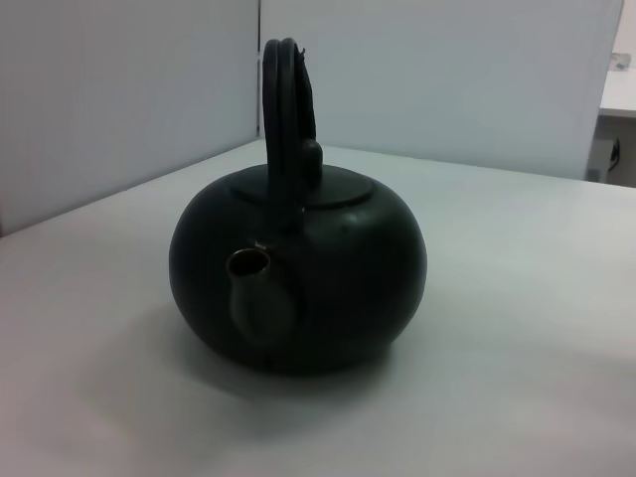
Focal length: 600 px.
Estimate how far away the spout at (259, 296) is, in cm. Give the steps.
Physical size ≈ 2.4 cm
Endpoints: (229, 311), (283, 285)
Size in the image = √((283 − 229)² + (311 − 285)²) = 60 px
Distance = focal length × physical size ÷ size in the image = 600 × 2.4 ÷ 60 = 24.0 cm
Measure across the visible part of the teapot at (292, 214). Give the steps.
Physical size ≈ 11.6 cm
Endpoints: (220, 179), (424, 280)
Size in the image = √((424 − 220)² + (280 − 179)²) = 228 px
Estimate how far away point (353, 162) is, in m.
0.699
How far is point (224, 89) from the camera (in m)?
0.703
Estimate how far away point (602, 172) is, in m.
1.562
